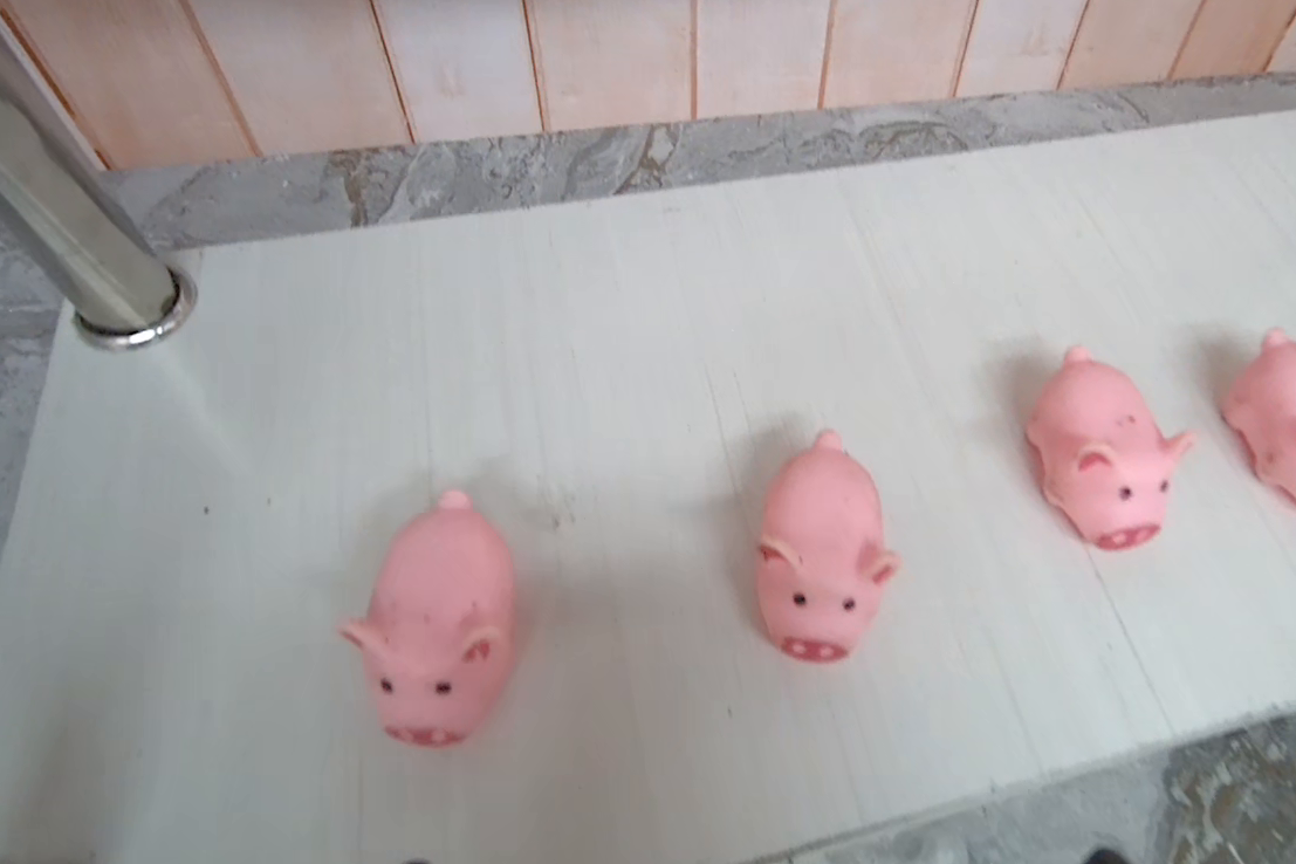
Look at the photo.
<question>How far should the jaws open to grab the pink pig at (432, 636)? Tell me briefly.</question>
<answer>That'd be about 0.033 metres.</answer>
